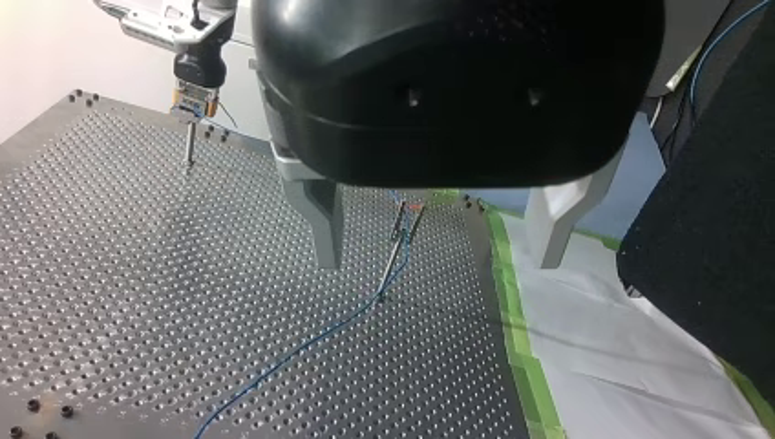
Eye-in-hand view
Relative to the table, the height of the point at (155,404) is 0.000 m.
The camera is 0.506 m above the table.
